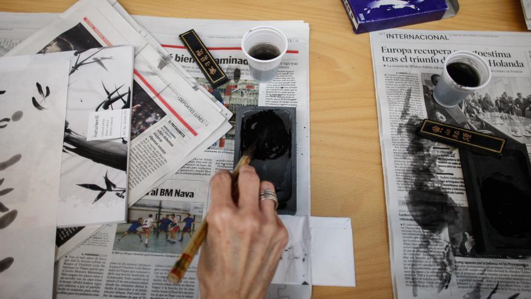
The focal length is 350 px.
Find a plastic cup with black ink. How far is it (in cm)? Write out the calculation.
Position in the image: (461, 78)
Opposite edges: (437, 102), (481, 57)
Apparent size = sqrt((481 - 437)**2 + (102 - 57)**2) = 63 px
Actual size ~ 7.8 cm
Distance from the camera = focal length * actual size / apparent size = 350 * 7.8 / 63 = 43.3 cm
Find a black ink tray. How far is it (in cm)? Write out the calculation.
Position in the image: (270, 148)
Opposite edges: (256, 106), (294, 214)
Apparent size = sqrt((294 - 256)**2 + (214 - 106)**2) = 114 px
Actual size ~ 13.7 cm
Distance from the camera = focal length * actual size / apparent size = 350 * 13.7 / 114 = 42.1 cm
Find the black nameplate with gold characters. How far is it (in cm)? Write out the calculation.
Position in the image: (462, 138)
Opposite edges: (420, 127), (503, 147)
Apparent size = sqrt((503 - 420)**2 + (147 - 127)**2) = 85 px
Actual size ~ 10.3 cm
Distance from the camera = focal length * actual size / apparent size = 350 * 10.3 / 85 = 42.4 cm
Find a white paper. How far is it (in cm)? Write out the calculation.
Position in the image: (333, 257)
Opposite edges: (328, 217), (335, 286)
Apparent size = sqrt((335 - 328)**2 + (286 - 217)**2) = 69 px
Actual size ~ 7.6 cm
Distance from the camera = focal length * actual size / apparent size = 350 * 7.6 / 69 = 38.6 cm
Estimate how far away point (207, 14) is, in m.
0.509
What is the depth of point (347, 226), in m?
0.406
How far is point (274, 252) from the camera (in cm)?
33.0
